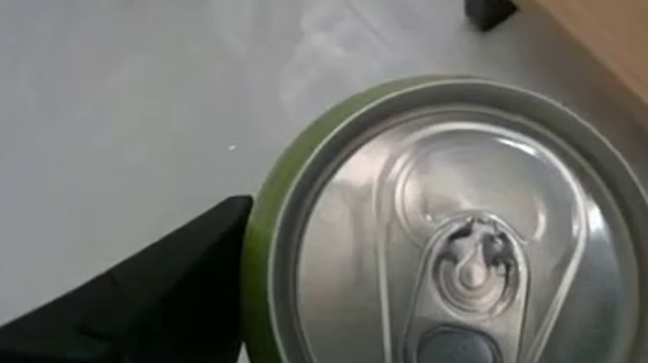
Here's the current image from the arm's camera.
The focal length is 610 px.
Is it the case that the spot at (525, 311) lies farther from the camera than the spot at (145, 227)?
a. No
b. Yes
a. No
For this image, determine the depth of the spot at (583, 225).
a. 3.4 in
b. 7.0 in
a. 3.4 in
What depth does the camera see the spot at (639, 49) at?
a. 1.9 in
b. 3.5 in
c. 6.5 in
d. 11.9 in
c. 6.5 in
